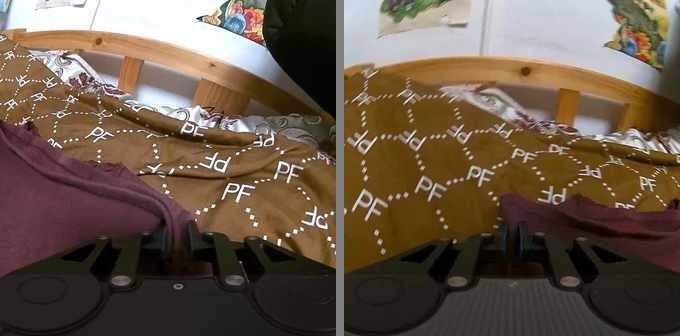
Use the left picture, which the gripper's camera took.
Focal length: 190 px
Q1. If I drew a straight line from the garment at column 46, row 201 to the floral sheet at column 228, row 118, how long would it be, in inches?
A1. 12.5

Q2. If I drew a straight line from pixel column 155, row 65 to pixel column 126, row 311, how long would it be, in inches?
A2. 18.3

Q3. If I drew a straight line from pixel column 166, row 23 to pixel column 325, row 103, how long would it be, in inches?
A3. 16.1

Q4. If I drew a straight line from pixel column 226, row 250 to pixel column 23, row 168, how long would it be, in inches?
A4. 8.4

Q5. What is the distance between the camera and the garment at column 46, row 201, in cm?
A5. 14.8

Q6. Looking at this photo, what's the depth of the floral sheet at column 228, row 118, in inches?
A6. 13.4

